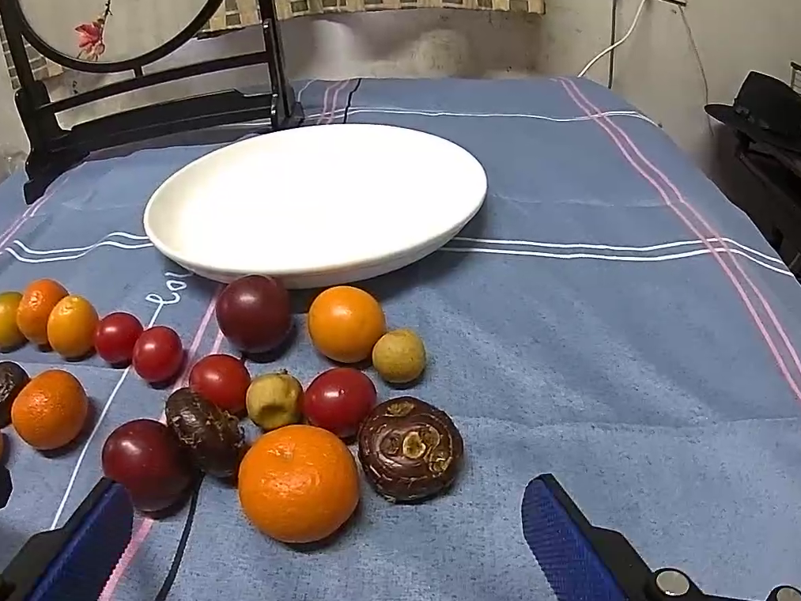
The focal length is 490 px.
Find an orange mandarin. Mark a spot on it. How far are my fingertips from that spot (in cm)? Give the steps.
Where the fingertips would meet: at (332, 478), depth ≈ 12.9 cm
Orange mandarin: at (299, 482), depth ≈ 16.2 cm
Forward = object depth − fingertip depth = 16.2 − 12.9 = 3.3 cm
Right of the fingertips ≈ -1.1 cm
Down from the fingertips ≈ 1.1 cm
Straight-line distance = √(forward² + right² + down²) = √(3.3² + (-1.1)² + 1.1²) = 3.6 cm
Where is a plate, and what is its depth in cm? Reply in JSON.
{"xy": [319, 273], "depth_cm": 25.8}
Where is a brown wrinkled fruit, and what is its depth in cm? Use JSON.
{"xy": [409, 448], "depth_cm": 18.4}
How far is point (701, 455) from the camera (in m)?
0.169
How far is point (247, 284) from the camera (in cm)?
24.9
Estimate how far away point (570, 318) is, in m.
0.252
